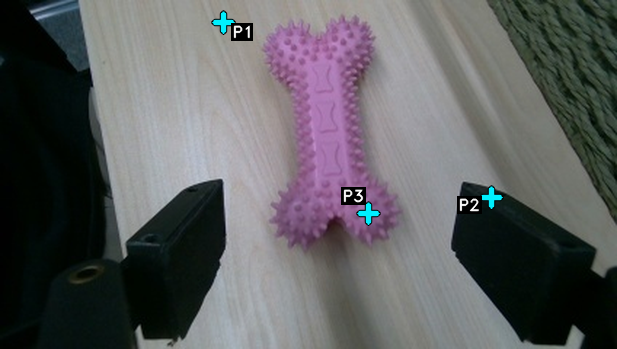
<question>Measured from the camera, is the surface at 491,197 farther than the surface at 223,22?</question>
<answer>No.</answer>
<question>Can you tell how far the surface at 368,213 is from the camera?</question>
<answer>Roughly 134 millimeters.</answer>
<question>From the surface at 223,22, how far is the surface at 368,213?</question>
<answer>Roughly 152 millimeters.</answer>
